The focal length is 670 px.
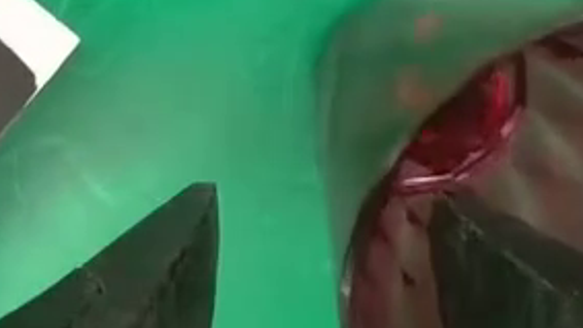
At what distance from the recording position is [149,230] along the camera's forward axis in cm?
8.5

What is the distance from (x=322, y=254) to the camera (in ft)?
0.817

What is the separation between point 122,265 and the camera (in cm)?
7.5

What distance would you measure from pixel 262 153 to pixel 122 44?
60 mm

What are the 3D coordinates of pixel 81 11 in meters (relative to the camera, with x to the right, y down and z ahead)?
(-0.064, -0.047, 0.198)

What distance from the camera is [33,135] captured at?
210 millimetres

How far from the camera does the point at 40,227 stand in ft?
0.730

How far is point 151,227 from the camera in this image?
8.6 centimetres

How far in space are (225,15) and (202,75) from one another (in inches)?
0.82

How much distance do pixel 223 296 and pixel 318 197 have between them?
50 millimetres

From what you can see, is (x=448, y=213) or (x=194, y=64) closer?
(x=448, y=213)

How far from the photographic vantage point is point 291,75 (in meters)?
0.219

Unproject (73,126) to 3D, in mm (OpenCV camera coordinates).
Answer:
(-70, -12, 212)

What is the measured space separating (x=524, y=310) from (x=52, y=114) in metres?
0.169

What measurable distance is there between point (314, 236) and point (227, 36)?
80 millimetres

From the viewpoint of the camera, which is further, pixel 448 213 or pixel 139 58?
pixel 139 58

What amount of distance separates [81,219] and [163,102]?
0.049 meters

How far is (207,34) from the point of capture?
0.208m

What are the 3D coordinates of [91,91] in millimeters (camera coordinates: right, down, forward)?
(-64, -23, 208)

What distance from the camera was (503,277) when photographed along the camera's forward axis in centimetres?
8.2
